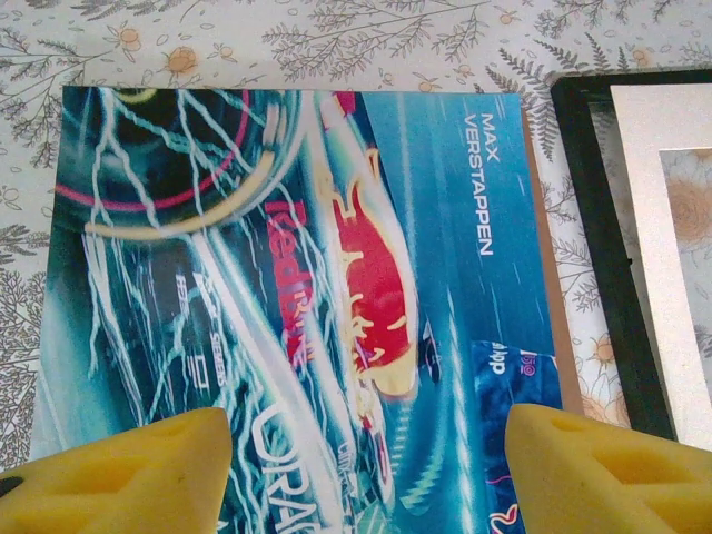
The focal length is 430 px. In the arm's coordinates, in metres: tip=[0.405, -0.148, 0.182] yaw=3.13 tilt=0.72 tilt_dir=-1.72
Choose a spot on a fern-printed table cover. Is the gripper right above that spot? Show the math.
Fern-printed table cover: at (364, 45)
Going straight down, the gripper lands at: (332, 398)
Error right in the image: about 0.020 m
Error up in the image: about 0.237 m
Image right, in the arm's axes = (cos(yaw), sin(yaw)) = (cos(3.13), sin(3.13)) = (-1.000, 0.012)
Image up, in the arm's axes = (-sin(yaw), cos(yaw)) = (-0.012, -1.000)
Move = error right * image right + error up * image up = 0.020 * (-1.000, 0.012) + 0.237 * (-0.012, -1.000) = (-0.023, -0.237) m
Target = tip + move = (0.405, -0.148) + (-0.023, -0.237) = (0.382, -0.385) m
Distance to move = sqrt((-0.023)^2 + (-0.237)^2) = 0.238 m
Lined up (within 0.02 m)? 0.238 >= 0.02, so no
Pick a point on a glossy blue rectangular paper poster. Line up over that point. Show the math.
Glossy blue rectangular paper poster: at (313, 264)
Going straight down, the gripper lands at: (332, 398)
Error right in the image: about -0.013 m
Error up in the image: about 0.079 m
Image right, in the arm's axes = (cos(yaw), sin(yaw)) = (cos(3.13), sin(3.13)) = (-1.000, 0.012)
Image up, in the arm's axes = (-sin(yaw), cos(yaw)) = (-0.012, -1.000)
Move = error right * image right + error up * image up = -0.013 * (-1.000, 0.012) + 0.079 * (-0.012, -1.000) = (0.012, -0.079) m
Target = tip + move = (0.405, -0.148) + (0.012, -0.079) = (0.417, -0.227) m
Distance to move = sqrt(0.012^2 + (-0.079)^2) = 0.080 m
Lined up before moving (within 0.02 m)? 0.080 >= 0.02, so no
